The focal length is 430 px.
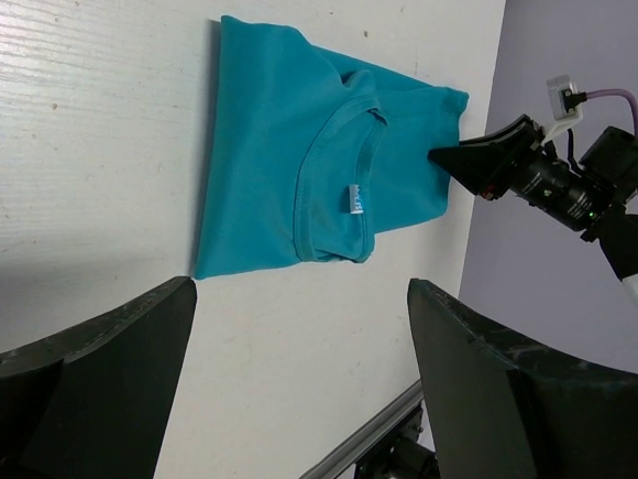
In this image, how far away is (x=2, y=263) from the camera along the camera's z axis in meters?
0.22

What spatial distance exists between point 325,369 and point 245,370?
0.13 metres

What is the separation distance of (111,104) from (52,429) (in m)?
0.21

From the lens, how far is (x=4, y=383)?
0.200ft

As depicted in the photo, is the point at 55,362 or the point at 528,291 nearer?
the point at 55,362

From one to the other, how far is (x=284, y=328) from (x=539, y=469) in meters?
0.35

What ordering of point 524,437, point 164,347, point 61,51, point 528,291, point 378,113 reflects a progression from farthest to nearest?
point 528,291 → point 378,113 → point 61,51 → point 164,347 → point 524,437

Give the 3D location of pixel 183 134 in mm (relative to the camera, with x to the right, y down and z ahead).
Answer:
(-89, -69, 283)

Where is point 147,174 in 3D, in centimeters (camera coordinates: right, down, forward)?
(-10.7, -4.1, 26.8)

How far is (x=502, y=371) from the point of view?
7.4cm

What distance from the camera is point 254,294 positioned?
0.37 metres

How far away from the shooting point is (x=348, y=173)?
387mm

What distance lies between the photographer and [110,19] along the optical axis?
23.2 centimetres

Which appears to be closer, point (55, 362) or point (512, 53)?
point (55, 362)

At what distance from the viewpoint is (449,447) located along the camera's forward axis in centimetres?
10.5

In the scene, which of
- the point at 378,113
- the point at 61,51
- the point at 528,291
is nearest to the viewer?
the point at 61,51

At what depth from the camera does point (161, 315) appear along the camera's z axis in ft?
0.39

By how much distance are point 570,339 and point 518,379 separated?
0.82 metres

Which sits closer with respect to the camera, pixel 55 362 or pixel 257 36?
pixel 55 362

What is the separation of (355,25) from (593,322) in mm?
646

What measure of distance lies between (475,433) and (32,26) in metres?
0.25

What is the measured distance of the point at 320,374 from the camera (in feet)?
1.57

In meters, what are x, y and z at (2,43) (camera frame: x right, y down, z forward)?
(-0.148, -0.091, 0.198)
